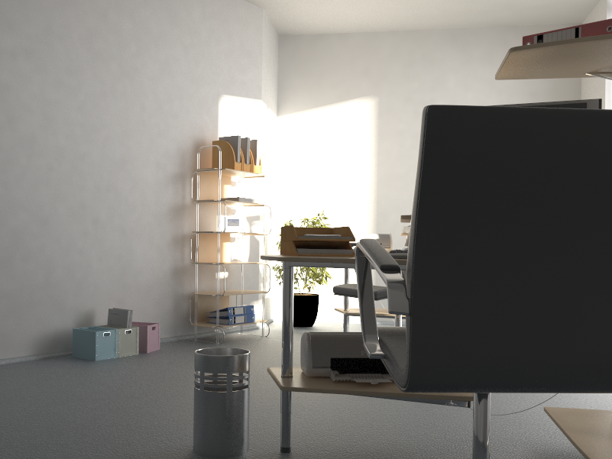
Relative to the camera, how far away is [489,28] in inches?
271

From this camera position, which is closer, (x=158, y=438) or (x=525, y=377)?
(x=525, y=377)

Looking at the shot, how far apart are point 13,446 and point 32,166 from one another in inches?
93.3

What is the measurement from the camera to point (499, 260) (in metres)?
1.42

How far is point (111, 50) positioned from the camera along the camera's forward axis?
492cm

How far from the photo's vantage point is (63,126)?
4578 mm

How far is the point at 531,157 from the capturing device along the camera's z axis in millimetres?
1368

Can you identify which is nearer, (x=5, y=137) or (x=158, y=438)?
(x=158, y=438)

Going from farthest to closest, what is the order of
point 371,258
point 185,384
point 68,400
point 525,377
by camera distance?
point 185,384 > point 68,400 > point 371,258 > point 525,377

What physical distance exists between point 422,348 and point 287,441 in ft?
4.08

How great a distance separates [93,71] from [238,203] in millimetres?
1544

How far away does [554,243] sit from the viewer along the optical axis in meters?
1.42

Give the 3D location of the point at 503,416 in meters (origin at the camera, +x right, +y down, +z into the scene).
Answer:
(0.91, 0.86, 3.14)

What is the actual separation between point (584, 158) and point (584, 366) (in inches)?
17.2

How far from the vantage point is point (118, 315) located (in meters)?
4.66

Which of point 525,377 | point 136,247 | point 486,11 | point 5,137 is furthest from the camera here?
point 486,11

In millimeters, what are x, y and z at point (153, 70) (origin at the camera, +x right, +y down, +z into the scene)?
(-1187, -1233, 5251)

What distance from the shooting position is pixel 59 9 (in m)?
4.56

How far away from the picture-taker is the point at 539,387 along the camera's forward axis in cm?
146

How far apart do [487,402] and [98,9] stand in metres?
4.21

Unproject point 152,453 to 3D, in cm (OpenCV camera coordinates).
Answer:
(-56, 82, 244)

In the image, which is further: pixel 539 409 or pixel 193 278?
pixel 193 278

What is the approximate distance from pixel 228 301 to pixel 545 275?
182 inches
